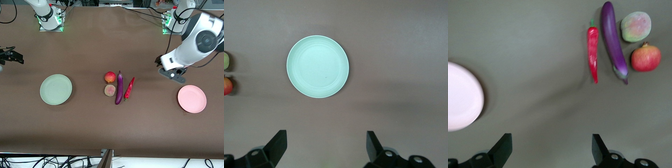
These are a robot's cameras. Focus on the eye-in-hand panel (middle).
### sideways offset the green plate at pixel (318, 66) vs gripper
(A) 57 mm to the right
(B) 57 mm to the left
(B)

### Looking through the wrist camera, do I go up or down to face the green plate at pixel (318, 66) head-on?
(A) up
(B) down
(A)

